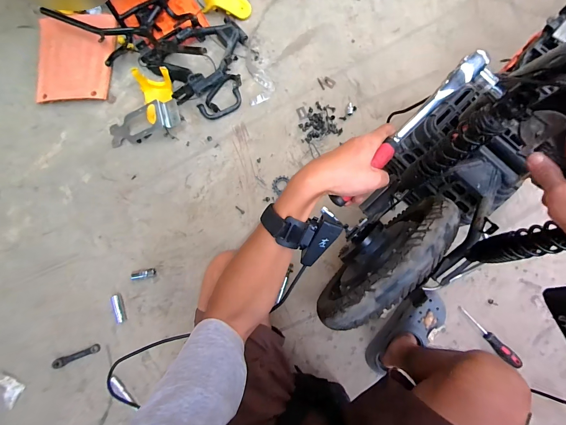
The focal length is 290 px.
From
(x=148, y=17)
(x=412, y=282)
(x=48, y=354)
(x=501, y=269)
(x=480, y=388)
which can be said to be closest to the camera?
(x=480, y=388)

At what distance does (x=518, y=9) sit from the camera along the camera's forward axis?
3.283ft

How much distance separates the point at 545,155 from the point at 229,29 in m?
0.962

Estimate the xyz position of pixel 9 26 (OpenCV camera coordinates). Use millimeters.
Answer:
(-960, -652, 999)

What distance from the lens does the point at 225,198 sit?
88.7 centimetres

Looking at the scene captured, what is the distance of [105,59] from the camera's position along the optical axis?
92.9 centimetres

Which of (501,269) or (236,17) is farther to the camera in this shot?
(236,17)

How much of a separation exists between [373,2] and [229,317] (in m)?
1.156

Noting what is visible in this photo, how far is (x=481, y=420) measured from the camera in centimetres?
36.9

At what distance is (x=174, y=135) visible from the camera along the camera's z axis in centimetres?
92.5

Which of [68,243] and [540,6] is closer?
[68,243]

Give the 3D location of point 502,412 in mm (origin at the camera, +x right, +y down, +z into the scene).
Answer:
(281, 257, 367)

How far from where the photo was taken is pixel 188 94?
0.920 meters

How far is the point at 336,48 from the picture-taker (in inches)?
38.41

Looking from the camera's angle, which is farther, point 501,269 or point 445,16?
point 445,16

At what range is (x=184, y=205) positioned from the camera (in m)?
0.876

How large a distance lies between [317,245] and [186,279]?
57.5 cm

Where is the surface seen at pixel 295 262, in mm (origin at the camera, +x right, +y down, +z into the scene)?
(36, 145, 825)

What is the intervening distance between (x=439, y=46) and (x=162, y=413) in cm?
122.3

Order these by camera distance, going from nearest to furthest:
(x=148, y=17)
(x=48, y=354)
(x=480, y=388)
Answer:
(x=480, y=388) < (x=48, y=354) < (x=148, y=17)

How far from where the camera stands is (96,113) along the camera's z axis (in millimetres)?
933

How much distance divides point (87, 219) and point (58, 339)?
13.09 inches

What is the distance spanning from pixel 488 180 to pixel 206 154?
2.462ft
